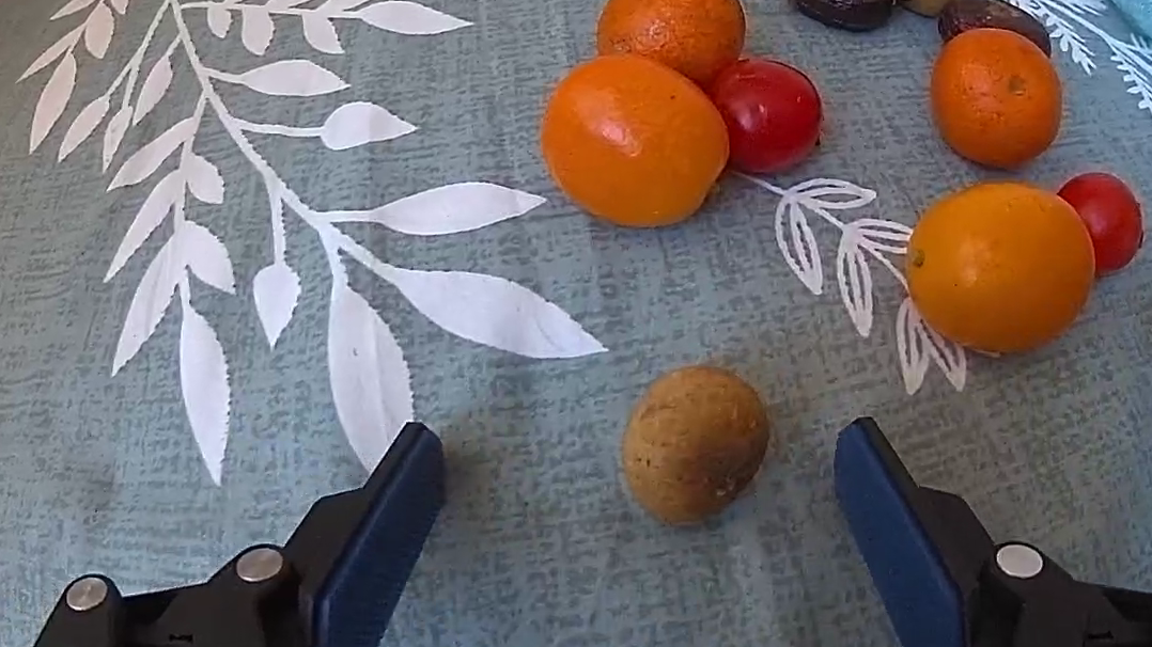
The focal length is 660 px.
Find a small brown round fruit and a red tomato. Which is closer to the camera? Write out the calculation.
Small brown round fruit: pixel (696, 437), depth ≈ 10.5 cm
Red tomato: pixel (773, 109), depth ≈ 14.9 cm
Comparison: 10.5 < 14.9
Closer: small brown round fruit
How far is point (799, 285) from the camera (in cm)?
14.5
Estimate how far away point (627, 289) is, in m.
0.14
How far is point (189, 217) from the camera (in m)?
0.15
